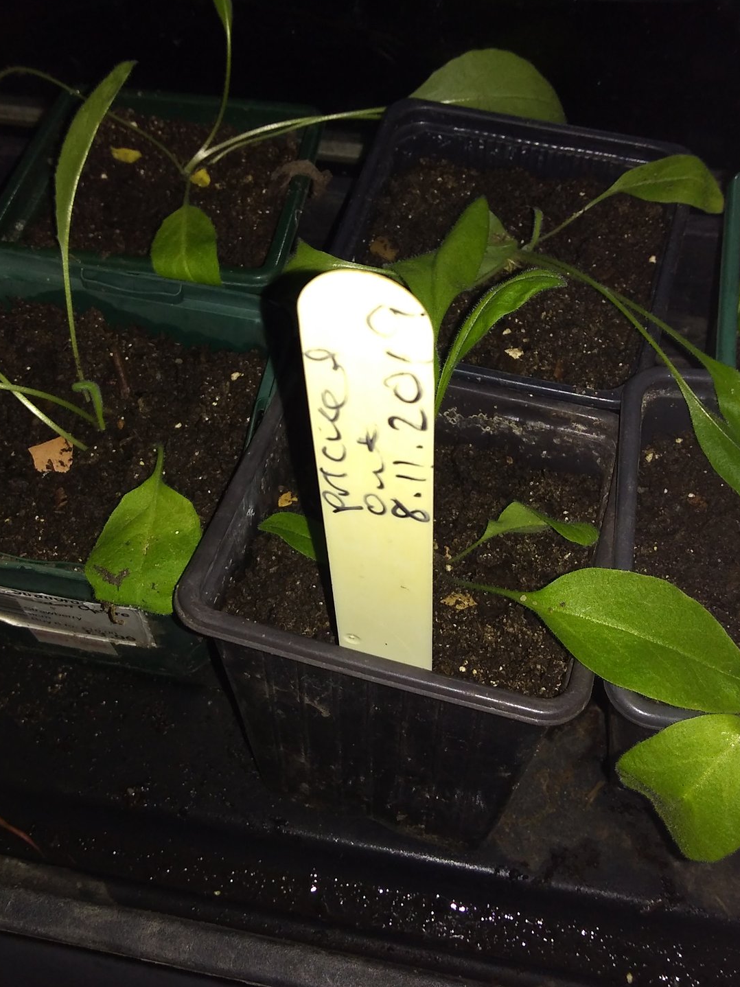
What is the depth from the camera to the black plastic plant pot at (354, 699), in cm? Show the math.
Edge pixels: (455, 381), (452, 842)
Real size across the view ≈ 10.7 cm
Size in the image = √((455 - 452)² + (842 - 381)²) = 461 px
Focal length ≈ 1180 px
Depth = focal length × real size / size in the image = 1180 × 10.7 / 461 = 27.4 cm
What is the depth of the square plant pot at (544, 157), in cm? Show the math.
Edge pixels: (327, 250), (678, 146)
Real size across the view ≈ 10.8 cm
Size in the image = √((678 - 327)² + (250 - 146)²) = 366 px
Depth = focal length × real size / size in the image = 1180 × 10.8 / 366 = 34.8 cm
